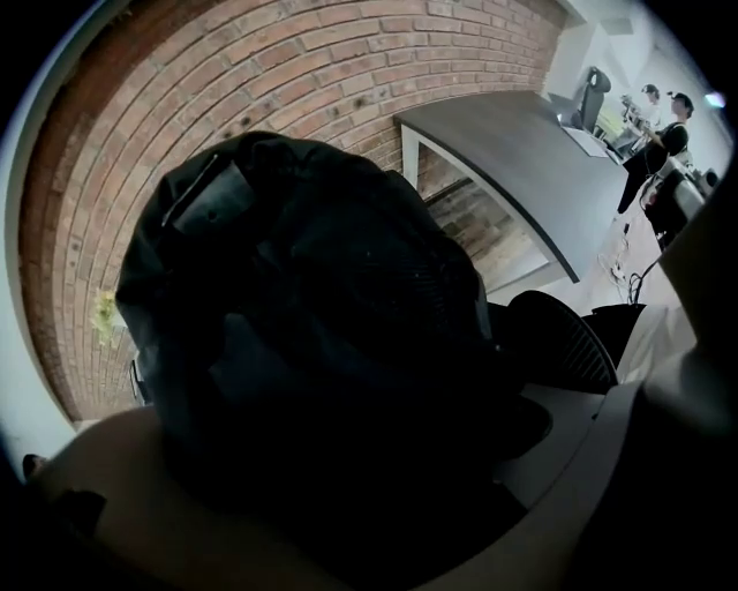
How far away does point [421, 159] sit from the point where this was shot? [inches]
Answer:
I'd estimate 28.7 inches.
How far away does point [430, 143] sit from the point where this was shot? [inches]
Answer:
I'd estimate 17.8 inches.
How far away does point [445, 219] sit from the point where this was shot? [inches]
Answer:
I'd estimate 43.4 inches.
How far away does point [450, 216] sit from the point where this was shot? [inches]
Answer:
I'd estimate 43.3 inches.
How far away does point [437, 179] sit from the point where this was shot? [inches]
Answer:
I'd estimate 36.5 inches.
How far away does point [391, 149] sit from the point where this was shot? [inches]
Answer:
I'd estimate 24.1 inches.
